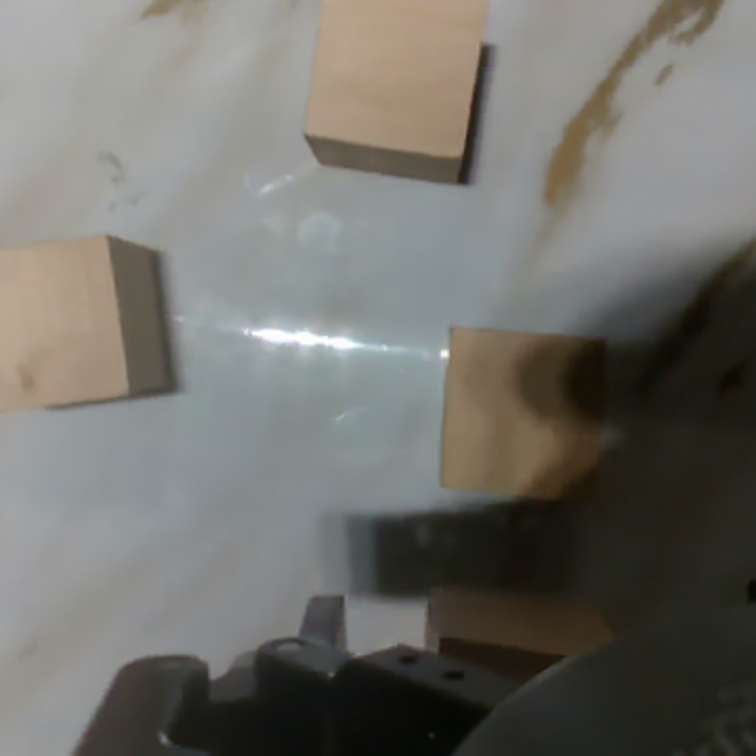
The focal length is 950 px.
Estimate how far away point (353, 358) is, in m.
0.342
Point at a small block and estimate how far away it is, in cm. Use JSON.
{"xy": [521, 376], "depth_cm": 29.1}
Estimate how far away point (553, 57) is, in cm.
33.5
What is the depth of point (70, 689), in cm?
34.9
